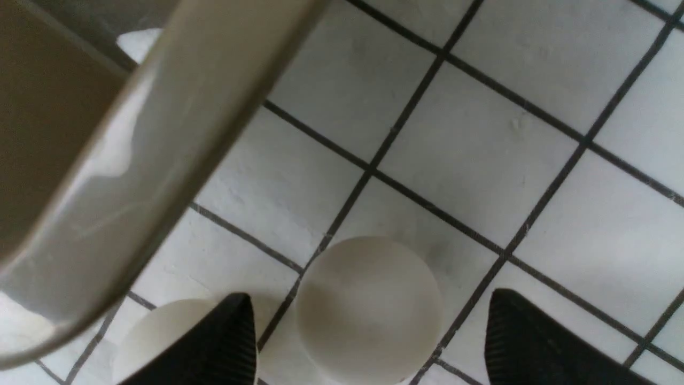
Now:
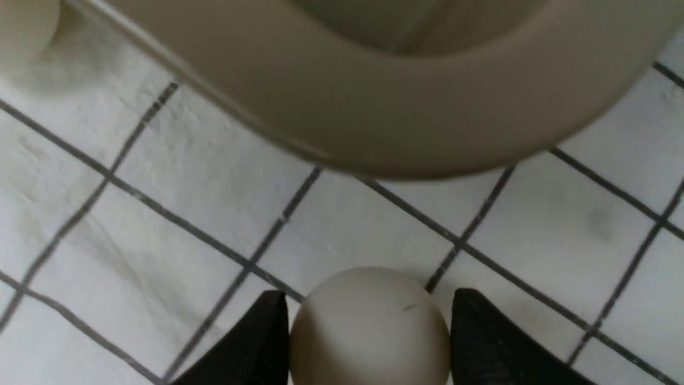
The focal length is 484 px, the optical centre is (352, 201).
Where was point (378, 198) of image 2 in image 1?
[229, 232]
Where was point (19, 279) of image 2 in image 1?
out of view
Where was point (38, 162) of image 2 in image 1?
out of view
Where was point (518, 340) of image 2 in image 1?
on the gripper
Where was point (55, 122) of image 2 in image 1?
out of view
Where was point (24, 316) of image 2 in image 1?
out of view
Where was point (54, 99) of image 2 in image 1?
out of view
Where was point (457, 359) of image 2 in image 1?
on the gripper
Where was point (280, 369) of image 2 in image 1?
on the gripper
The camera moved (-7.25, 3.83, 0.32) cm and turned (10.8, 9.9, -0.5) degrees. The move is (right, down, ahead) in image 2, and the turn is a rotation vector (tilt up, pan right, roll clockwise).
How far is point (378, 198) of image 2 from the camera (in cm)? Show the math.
In image 1: (229, 232)
Lens distortion: small
With the camera's turn undone = (229, 232) rotated by (-10.8, -9.9, 0.5) degrees = (128, 330)
Disparity in x = 128 − 378 = -250 px
Pixels from centre = 128 − 352 = -224 px
Depth = (focal length × move right − pixels from centre × move ahead) ÷ disparity = (484 × (-7.25) − (-224) × 0.32) ÷ (-250) = (-3509 − (-71.68)) ÷ (-250) = -3437.32 ÷ (-250) = 13.7 cm
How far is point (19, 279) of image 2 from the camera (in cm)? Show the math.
In image 1: out of view, so can't triangulate
Estimated depth ≈ 13.5 cm
